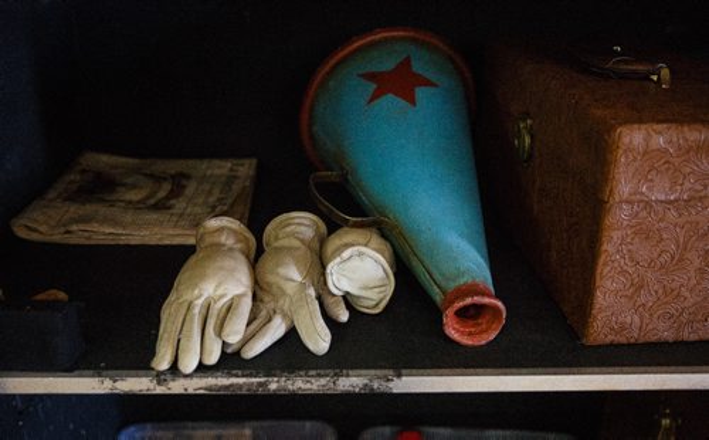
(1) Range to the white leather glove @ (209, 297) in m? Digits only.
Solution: 1.33
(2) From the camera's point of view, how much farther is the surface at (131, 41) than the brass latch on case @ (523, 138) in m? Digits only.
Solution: 0.29
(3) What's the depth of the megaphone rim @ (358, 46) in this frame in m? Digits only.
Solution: 1.61
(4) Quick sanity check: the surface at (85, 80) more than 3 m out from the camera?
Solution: No.
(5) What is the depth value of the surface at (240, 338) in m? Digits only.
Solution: 1.30
